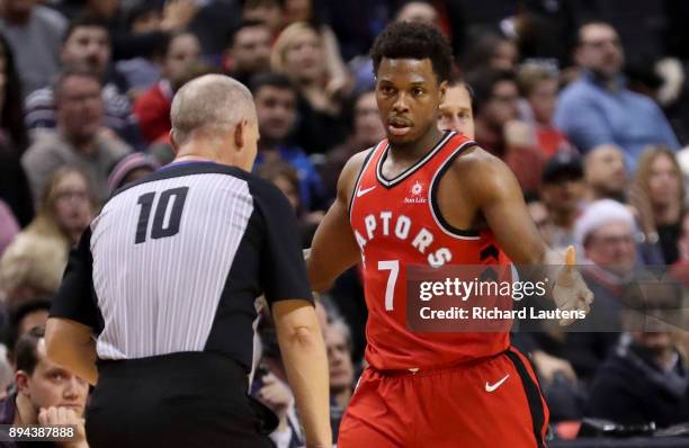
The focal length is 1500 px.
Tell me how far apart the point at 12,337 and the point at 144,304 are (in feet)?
9.61

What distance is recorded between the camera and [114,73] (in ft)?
37.4

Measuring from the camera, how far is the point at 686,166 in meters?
11.8

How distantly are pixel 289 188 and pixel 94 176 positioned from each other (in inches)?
53.8

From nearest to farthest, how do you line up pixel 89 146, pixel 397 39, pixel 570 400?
pixel 397 39
pixel 570 400
pixel 89 146

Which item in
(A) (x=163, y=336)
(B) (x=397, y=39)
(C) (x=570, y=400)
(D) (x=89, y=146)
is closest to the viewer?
(A) (x=163, y=336)

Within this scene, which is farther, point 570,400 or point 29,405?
point 570,400

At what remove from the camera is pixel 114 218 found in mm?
4578

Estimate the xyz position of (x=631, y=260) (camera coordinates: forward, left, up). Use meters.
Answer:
(9.32, -1.79, -0.23)

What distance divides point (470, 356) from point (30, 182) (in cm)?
477

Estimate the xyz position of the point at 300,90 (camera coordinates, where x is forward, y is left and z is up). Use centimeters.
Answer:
(1111, 33, 99)

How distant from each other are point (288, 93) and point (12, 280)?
2585 mm

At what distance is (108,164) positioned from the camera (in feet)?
30.9

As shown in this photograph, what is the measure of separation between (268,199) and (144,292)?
47 centimetres

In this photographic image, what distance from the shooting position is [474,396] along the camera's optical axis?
5219 millimetres

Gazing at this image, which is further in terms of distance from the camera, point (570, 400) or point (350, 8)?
point (350, 8)

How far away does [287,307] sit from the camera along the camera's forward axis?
453cm

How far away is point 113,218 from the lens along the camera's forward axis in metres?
4.58

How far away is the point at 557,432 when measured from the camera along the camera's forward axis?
7.17m

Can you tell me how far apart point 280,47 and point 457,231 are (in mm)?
6412

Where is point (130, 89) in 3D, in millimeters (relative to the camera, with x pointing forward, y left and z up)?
(11391, 1634, 1025)

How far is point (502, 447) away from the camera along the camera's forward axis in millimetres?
5195
